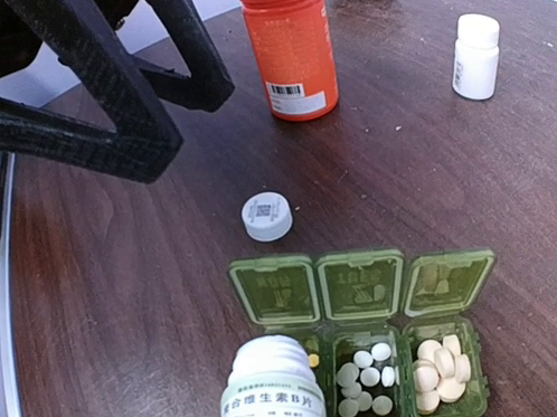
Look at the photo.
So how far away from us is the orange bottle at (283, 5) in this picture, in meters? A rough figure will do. ~0.19 meters
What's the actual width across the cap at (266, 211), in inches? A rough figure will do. ~1 inch
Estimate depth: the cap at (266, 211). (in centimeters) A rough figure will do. ~20 centimeters
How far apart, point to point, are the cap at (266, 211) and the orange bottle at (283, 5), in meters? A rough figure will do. ~0.12 meters
